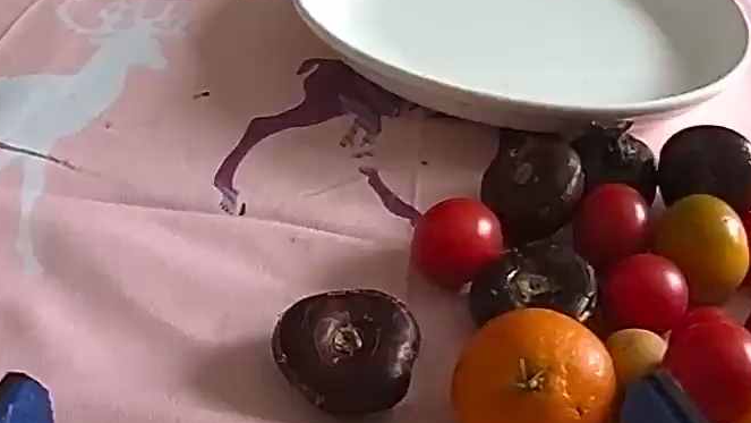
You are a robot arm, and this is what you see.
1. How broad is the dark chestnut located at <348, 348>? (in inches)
about 1.7 inches
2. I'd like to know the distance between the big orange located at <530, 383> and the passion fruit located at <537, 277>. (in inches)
about 2.3 inches
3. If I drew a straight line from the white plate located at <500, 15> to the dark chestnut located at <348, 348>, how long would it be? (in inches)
about 10.4 inches
